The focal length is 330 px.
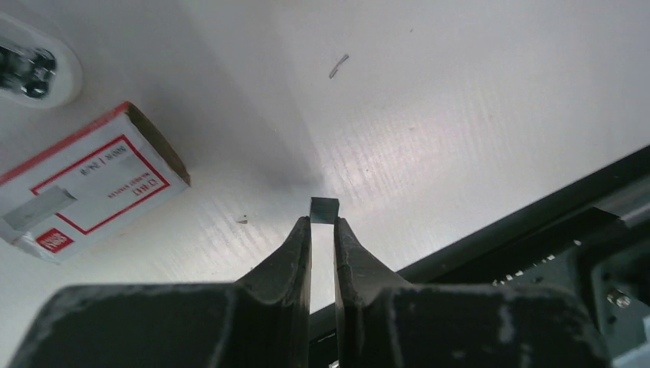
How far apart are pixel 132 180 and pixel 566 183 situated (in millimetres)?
222

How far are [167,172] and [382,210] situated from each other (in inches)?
4.06

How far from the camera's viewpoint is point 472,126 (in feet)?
0.544

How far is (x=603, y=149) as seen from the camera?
0.185 meters

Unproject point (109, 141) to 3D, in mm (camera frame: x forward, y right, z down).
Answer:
(124, -83, -17)

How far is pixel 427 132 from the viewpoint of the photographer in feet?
0.533

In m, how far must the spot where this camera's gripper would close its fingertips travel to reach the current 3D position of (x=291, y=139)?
0.042

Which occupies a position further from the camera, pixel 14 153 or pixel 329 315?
pixel 329 315

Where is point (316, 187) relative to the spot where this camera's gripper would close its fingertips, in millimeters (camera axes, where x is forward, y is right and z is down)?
(13, -3, -17)

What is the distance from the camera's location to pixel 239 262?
170mm

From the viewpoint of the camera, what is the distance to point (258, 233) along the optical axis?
16.6 centimetres

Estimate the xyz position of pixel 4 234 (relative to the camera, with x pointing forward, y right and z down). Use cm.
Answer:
(12.7, -12.6, 1.8)

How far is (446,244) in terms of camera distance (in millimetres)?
188

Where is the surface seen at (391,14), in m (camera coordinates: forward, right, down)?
(0.141, 0.027, -0.073)

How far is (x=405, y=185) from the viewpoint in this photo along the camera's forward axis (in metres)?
0.171

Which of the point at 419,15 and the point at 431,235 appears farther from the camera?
the point at 431,235

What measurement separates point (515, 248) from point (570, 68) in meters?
0.108

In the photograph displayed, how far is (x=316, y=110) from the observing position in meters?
0.149

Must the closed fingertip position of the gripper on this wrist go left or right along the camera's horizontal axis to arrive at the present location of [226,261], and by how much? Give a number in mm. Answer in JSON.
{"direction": "left", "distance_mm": 50}

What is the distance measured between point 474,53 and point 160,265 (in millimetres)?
182

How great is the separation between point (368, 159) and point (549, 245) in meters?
0.136

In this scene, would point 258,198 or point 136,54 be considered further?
point 258,198

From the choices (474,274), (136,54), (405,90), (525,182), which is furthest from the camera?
(474,274)

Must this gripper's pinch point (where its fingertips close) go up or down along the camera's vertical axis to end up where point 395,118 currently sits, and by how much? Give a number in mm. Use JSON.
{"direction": "up", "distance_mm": 50}

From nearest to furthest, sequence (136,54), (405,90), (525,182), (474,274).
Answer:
(136,54) → (405,90) → (525,182) → (474,274)

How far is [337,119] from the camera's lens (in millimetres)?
152

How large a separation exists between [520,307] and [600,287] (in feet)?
0.779
